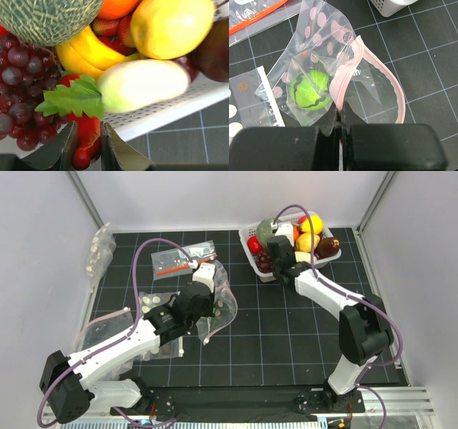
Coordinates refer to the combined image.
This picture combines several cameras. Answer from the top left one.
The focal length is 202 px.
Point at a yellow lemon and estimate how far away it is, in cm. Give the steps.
Pixel: (171, 21)
Edge pixels: (138, 6), (202, 41)
Size in pixels = sqrt((202 - 138)**2 + (41 - 6)**2) = 73 px
True size ~ 7.5 cm
Depth = focal length * true size / size in pixels = 202 * 7.5 / 73 = 20.8 cm
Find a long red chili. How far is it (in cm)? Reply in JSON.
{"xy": [88, 133], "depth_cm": 13.3}
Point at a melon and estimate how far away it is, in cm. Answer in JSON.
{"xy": [40, 5], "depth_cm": 13.6}
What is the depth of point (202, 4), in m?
0.191
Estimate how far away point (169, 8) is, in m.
0.189
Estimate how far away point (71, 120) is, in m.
0.151
